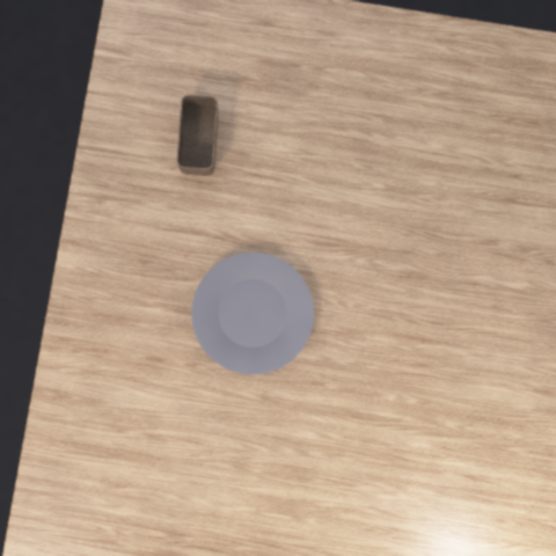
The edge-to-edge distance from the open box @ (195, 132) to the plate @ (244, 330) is 4.9 inches.
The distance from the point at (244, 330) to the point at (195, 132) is 11.8 inches.
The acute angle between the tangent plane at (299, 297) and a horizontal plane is 15 degrees.
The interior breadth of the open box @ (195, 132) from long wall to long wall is 1.9 inches.
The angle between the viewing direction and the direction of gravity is 5 degrees.
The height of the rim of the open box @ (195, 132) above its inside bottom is 1.6 inches.
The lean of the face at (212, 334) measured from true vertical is 72 degrees.
